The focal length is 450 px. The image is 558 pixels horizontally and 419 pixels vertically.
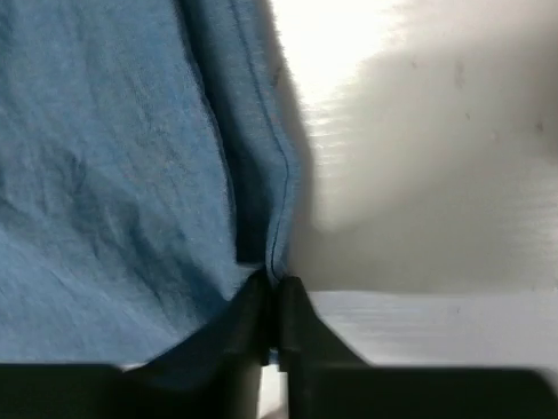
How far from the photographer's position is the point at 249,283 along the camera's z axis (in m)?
0.13

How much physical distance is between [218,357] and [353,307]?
0.247 ft

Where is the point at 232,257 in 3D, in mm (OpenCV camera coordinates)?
(-15, 15, 144)

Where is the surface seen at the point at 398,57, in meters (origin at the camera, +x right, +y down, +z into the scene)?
(0.029, -0.037, 0.109)

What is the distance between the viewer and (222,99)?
0.417 feet

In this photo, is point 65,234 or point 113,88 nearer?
point 113,88

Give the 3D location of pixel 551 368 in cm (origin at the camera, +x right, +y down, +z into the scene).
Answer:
(8.4, 4.9, 13.3)

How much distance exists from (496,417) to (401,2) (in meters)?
0.10

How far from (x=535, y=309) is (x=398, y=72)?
0.258ft

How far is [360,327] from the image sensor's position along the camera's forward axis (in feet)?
0.49

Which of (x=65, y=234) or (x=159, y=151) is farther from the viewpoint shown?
(x=65, y=234)

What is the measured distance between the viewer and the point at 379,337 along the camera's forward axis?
14.9 centimetres

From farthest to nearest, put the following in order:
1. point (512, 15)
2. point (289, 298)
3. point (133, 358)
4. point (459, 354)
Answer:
point (133, 358) > point (459, 354) > point (289, 298) > point (512, 15)

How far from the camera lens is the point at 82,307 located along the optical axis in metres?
0.18

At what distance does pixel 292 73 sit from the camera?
0.12 m

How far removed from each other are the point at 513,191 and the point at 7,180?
0.536ft

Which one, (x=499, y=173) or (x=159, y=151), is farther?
(x=159, y=151)

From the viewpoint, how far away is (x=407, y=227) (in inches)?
5.02

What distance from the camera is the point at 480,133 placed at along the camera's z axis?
0.11 metres

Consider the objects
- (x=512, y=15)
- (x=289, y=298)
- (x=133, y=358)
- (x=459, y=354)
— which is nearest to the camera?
(x=512, y=15)

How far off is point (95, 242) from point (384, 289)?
3.93 inches

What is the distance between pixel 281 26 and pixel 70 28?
0.205ft

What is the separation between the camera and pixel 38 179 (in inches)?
6.15
